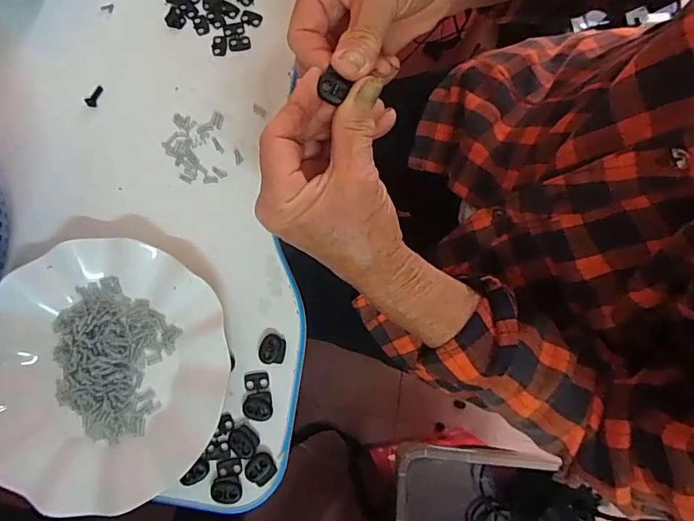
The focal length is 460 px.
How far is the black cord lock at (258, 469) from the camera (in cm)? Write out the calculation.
Edges: (270, 454), (249, 481)
Physical size ≈ 2.4 cm
Apparent size = sqrt((270 - 249)^2 + (481 - 454)^2) = 34 px
Distance = focal length * physical size / apparent size = 460 * 2.4 / 34 = 32.5 cm
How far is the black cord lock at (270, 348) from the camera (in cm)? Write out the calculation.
Edges: (272, 332), (272, 364)
Physical size ≈ 2.3 cm
Apparent size = 364 - 332 = 32 px
Distance = focal length * physical size / apparent size = 460 * 2.3 / 32 = 33.1 cm
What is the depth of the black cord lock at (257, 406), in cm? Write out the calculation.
Edges: (242, 406), (272, 406)
Physical size ≈ 2.2 cm
Apparent size = 272 - 242 = 30 px
Distance = focal length * physical size / apparent size = 460 * 2.2 / 30 = 33.7 cm
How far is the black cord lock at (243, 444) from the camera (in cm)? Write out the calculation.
Edges: (232, 429), (254, 453)
Physical size ≈ 2.4 cm
Apparent size = sqrt((254 - 232)^2 + (453 - 429)^2) = 33 px
Distance = focal length * physical size / apparent size = 460 * 2.4 / 33 = 33.5 cm
